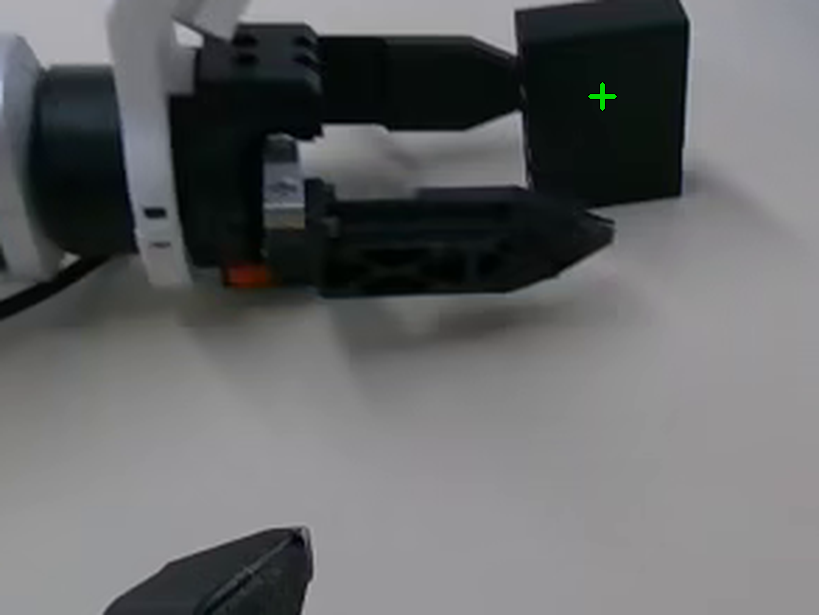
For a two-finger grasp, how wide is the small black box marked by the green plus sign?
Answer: around 4.6 centimetres
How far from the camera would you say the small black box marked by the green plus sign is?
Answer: around 30.3 centimetres
